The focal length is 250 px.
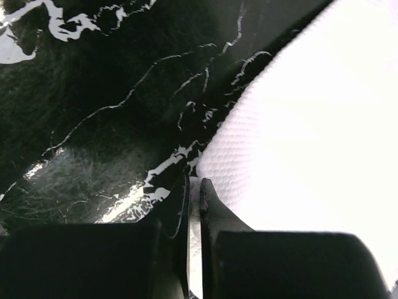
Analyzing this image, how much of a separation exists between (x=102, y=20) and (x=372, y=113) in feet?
0.911

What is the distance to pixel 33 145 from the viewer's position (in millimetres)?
145

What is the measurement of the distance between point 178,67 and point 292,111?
109mm

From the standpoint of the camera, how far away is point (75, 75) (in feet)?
0.459

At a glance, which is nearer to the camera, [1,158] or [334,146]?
[1,158]

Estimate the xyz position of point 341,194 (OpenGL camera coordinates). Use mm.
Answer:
(172, -54, -295)

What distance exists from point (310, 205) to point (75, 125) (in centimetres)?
24.3

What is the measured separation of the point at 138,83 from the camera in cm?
15.8

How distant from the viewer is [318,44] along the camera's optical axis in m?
0.204

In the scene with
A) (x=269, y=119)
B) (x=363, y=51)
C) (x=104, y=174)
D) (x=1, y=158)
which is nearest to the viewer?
(x=1, y=158)

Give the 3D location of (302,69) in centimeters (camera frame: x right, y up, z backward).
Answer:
(8.5, 6.6, -20.5)

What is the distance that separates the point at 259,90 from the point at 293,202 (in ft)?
0.422

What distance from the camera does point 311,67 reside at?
0.209 metres

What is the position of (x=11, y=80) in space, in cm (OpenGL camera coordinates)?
(-9.7, 3.6, -12.8)

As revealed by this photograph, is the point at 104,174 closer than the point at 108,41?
No

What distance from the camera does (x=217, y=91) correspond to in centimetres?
18.6

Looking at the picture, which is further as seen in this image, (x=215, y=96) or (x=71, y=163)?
(x=215, y=96)

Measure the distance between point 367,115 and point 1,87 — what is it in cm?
31.4

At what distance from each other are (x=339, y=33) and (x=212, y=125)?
0.135m

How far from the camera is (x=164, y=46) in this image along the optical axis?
0.155 metres

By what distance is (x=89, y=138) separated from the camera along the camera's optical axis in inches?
6.20

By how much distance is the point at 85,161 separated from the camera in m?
0.163

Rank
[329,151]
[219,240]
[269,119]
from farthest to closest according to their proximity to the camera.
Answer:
[329,151] → [269,119] → [219,240]
